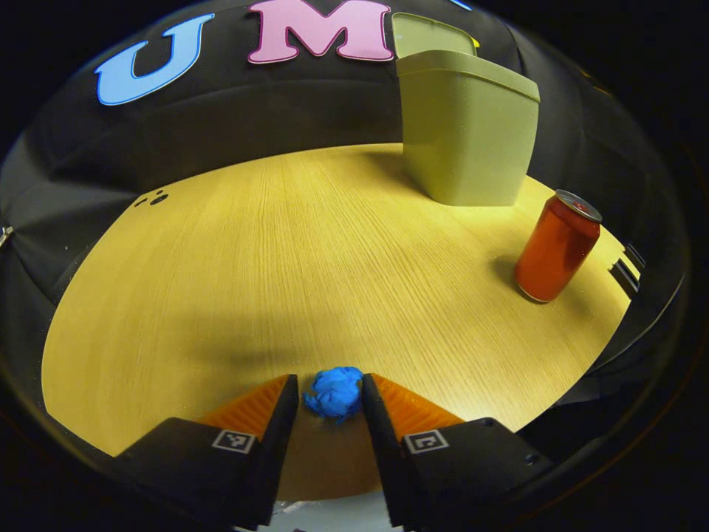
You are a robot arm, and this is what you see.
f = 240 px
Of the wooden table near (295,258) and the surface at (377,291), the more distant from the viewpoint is the wooden table near (295,258).
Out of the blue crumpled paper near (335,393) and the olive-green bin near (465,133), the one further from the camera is the olive-green bin.
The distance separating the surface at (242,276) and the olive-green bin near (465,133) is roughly 33.8 cm.
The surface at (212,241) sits 26.4 cm from the camera.
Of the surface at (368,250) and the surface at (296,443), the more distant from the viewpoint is the surface at (368,250).
